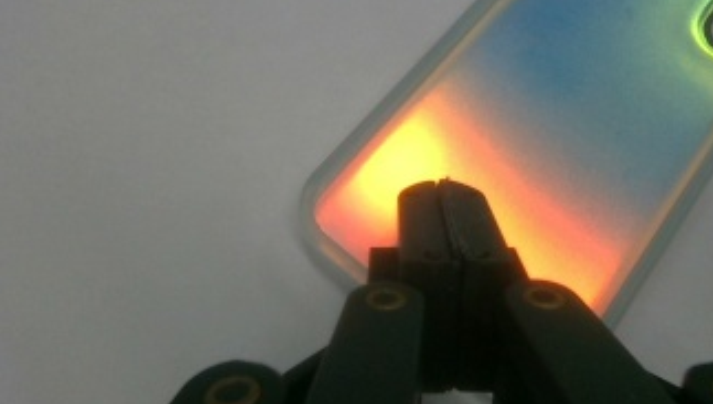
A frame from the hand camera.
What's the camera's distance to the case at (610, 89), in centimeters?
about 12.9 centimeters
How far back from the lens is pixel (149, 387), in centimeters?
about 11.6 centimeters
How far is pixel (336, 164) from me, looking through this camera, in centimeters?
about 12.8 centimeters
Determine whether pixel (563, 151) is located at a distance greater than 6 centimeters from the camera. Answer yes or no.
yes
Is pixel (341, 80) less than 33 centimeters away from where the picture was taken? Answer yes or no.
yes
